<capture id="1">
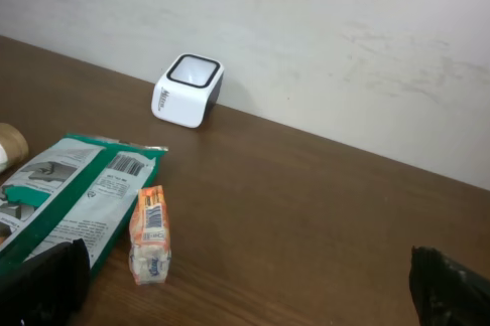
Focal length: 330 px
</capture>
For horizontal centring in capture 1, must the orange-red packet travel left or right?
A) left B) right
B

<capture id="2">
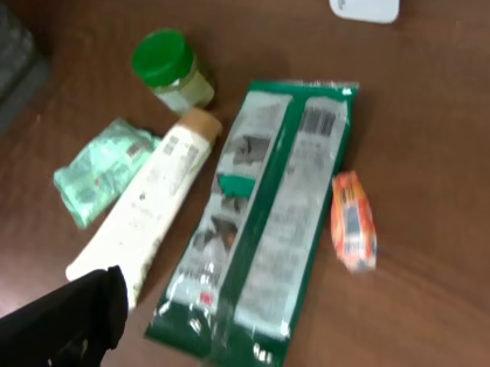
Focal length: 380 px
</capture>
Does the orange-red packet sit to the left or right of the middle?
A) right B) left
A

